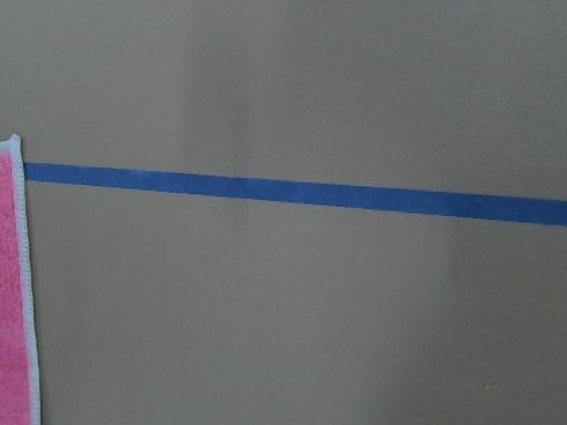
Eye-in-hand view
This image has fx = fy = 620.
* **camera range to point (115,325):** 32.3 centimetres
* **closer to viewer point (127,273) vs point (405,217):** point (405,217)
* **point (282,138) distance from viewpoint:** 29.0 centimetres
